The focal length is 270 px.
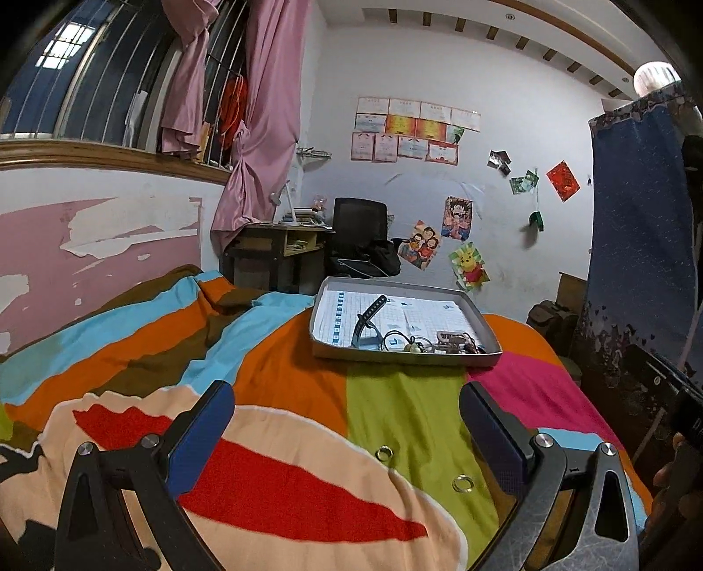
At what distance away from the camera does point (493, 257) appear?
6.914ft

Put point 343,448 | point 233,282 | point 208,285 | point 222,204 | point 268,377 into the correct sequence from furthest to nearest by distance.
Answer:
1. point 233,282
2. point 222,204
3. point 208,285
4. point 268,377
5. point 343,448

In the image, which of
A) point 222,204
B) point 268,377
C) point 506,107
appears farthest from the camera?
point 506,107

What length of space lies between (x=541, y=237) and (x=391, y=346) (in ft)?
7.74

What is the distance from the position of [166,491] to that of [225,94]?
165.3cm

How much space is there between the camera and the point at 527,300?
6.946 ft

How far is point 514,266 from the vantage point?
208.1cm

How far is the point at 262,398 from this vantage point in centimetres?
38.1

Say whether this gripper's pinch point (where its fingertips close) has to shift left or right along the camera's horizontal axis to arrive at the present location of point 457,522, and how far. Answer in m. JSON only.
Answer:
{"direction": "right", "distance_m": 0.123}

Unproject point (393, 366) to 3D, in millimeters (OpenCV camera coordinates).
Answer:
(76, 102, 439)

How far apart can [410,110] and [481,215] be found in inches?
45.07

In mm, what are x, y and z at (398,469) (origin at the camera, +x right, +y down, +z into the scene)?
(64, 207, 292)

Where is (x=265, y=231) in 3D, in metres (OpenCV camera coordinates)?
(-0.399, -0.363, 1.241)

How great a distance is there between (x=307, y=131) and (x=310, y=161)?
0.31 metres

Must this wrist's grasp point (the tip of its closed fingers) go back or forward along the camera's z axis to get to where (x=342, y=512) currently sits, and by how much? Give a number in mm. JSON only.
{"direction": "forward", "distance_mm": 90}

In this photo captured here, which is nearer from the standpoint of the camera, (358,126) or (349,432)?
(349,432)

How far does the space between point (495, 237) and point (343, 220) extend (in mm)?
1324

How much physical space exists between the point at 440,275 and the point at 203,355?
2.07 metres

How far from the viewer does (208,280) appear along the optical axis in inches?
39.48

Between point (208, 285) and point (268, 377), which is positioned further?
point (208, 285)

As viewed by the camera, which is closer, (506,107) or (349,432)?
(349,432)

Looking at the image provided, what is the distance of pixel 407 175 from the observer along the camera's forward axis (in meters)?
2.09

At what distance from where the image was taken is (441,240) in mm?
2173

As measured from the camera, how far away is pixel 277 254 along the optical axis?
125.8 centimetres

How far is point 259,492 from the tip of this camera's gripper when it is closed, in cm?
20.9

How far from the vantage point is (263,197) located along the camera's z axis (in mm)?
1581

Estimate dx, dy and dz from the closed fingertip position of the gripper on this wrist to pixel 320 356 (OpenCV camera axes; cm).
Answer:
(-4.7, 5.2, 32.4)
